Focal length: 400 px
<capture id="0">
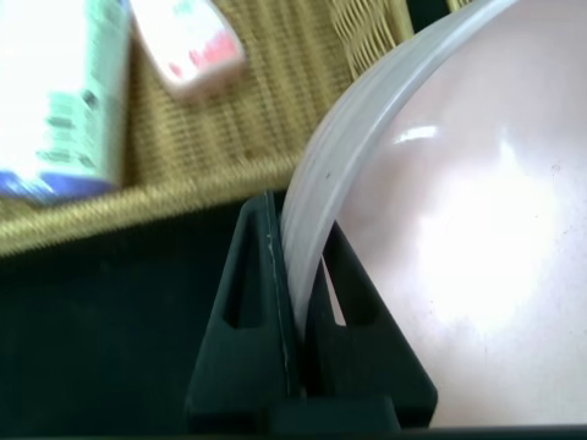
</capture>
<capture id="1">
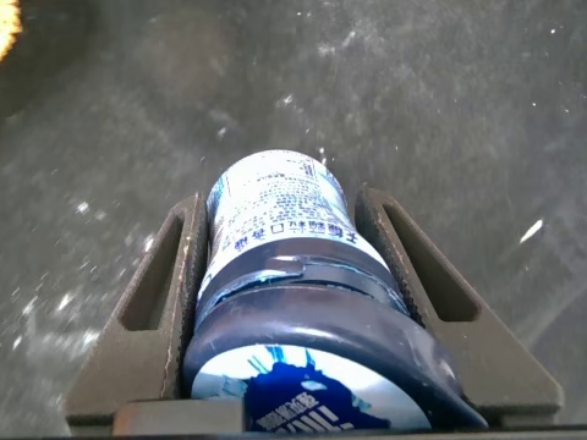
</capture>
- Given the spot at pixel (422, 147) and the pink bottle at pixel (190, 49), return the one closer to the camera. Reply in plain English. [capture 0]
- The spot at pixel (422, 147).
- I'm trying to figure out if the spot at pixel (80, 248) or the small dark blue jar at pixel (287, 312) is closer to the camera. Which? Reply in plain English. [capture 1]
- Closer: the small dark blue jar at pixel (287, 312)
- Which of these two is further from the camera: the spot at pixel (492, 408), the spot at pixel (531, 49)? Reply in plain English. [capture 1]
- The spot at pixel (531, 49), it's more distant.
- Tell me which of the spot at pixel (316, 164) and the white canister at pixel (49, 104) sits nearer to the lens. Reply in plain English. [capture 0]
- The spot at pixel (316, 164).
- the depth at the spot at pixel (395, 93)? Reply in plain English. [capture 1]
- Estimated at 22.0 cm.
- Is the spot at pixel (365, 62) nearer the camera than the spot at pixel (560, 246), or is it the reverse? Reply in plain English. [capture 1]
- The closer one is the spot at pixel (365, 62).
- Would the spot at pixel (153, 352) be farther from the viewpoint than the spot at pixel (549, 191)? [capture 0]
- Yes.
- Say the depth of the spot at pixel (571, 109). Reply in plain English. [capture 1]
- About 25.9 cm from the camera.
